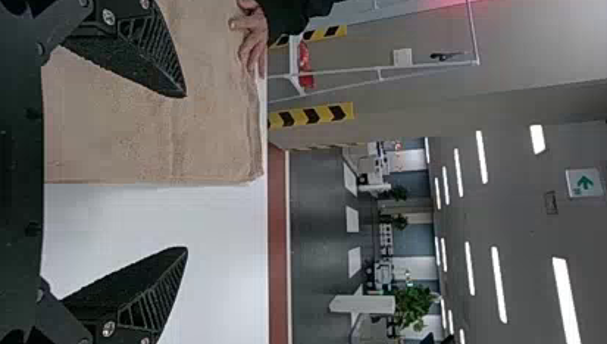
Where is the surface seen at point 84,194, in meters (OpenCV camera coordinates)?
(-0.182, 0.019, 0.268)

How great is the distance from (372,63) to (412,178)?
10.810 metres

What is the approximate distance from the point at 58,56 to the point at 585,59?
2.509 m

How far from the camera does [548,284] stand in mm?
3662

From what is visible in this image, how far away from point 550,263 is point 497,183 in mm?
1985

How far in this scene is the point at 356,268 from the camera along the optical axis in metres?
7.268

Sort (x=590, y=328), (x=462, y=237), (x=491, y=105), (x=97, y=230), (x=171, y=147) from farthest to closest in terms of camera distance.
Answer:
(x=462, y=237), (x=590, y=328), (x=491, y=105), (x=171, y=147), (x=97, y=230)

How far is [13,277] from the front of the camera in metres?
0.099

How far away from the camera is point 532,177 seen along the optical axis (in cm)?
387.3

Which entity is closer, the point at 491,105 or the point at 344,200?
the point at 491,105

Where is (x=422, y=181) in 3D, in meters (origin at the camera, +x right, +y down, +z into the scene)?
(4.611, 0.368, 12.215)

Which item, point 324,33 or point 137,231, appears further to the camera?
point 324,33

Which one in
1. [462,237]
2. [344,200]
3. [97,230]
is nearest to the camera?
[97,230]

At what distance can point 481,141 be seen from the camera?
5966 mm

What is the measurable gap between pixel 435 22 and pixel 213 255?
7.564ft

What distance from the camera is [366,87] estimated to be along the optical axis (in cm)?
220.8

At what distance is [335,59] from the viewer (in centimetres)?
231.7

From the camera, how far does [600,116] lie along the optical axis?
2.350 metres

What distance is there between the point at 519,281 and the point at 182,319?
18.266ft

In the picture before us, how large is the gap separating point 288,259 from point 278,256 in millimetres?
240

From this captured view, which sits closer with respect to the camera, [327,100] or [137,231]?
[137,231]

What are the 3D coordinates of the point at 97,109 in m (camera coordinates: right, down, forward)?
(-0.180, -0.055, 0.281)

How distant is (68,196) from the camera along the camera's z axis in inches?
10.04
